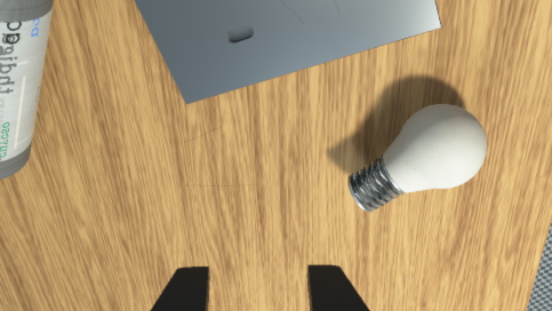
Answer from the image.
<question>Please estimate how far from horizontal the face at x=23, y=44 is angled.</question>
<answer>66°</answer>
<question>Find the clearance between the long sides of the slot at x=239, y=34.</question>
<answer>0.8 centimetres</answer>
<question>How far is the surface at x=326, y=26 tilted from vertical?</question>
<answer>90°</answer>
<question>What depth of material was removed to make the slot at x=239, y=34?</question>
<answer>0.4 centimetres</answer>
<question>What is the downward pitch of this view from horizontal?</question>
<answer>57°</answer>
